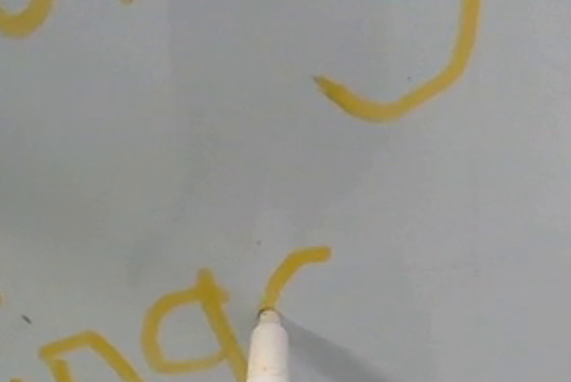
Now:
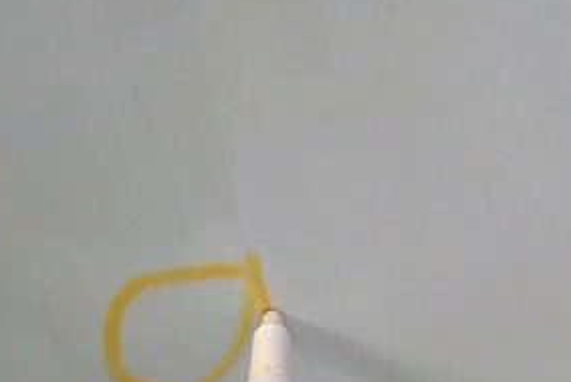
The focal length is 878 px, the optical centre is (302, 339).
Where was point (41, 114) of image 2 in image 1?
out of view
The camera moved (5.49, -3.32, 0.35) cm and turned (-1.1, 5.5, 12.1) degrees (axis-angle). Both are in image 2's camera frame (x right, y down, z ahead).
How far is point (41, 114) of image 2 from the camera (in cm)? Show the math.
Same point in image 1: out of view, so can't triangulate
Depth ≈ 13.8 cm
